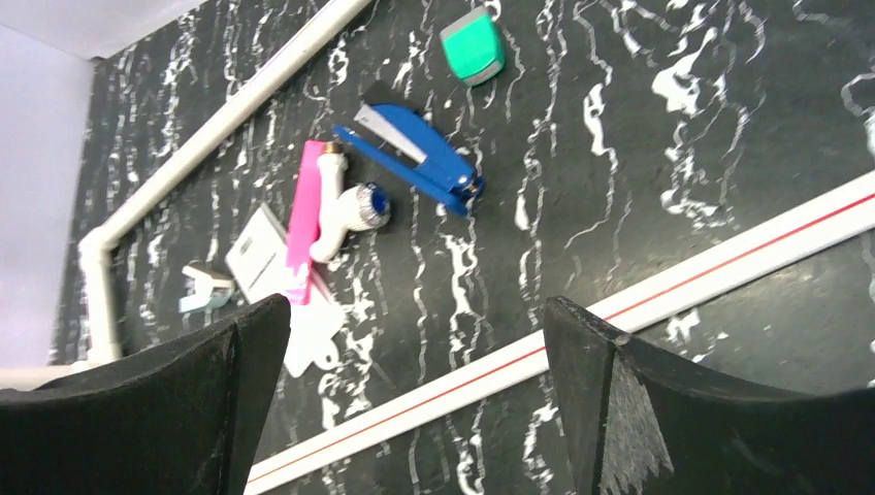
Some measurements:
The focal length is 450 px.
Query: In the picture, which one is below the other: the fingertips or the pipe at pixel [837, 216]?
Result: the fingertips
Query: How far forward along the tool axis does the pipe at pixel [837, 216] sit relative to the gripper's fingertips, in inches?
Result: 3.1 inches
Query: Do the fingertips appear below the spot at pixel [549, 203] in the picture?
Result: yes
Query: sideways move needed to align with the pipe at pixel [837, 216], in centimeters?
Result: 21.8 centimeters right
